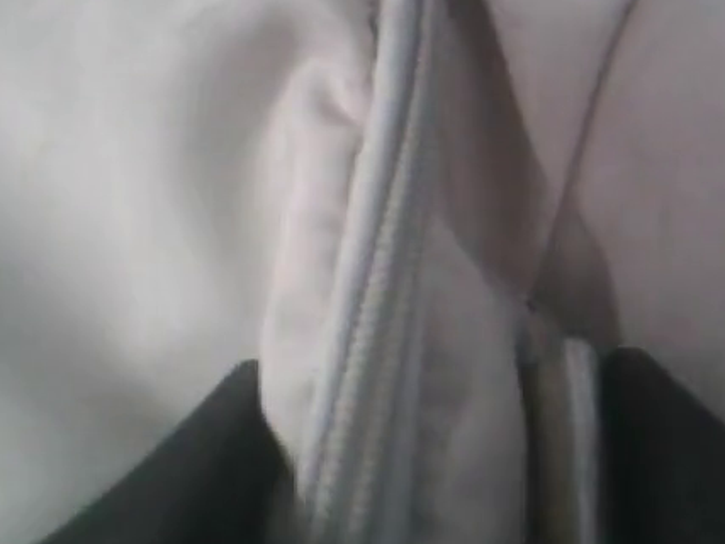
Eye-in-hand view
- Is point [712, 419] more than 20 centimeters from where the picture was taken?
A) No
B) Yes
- A
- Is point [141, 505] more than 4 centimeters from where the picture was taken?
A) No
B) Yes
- B
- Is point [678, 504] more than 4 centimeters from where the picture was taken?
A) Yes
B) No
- A
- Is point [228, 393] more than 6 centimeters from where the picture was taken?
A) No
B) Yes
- B
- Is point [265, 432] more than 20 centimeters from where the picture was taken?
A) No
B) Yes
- A
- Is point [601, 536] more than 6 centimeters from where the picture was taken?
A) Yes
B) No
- A
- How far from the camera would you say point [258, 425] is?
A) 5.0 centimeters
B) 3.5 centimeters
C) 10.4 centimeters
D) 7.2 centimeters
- C
